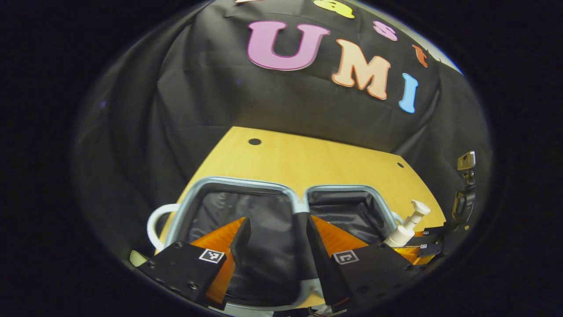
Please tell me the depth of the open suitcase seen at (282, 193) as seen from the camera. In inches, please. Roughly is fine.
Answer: 12 inches.
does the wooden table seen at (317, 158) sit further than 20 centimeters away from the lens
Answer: Yes.
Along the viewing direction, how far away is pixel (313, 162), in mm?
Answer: 521 millimeters.
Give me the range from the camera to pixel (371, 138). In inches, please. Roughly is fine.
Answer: 27 inches.
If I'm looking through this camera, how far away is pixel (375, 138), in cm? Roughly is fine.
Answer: 68 centimeters.
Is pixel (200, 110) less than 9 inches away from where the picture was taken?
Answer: No.
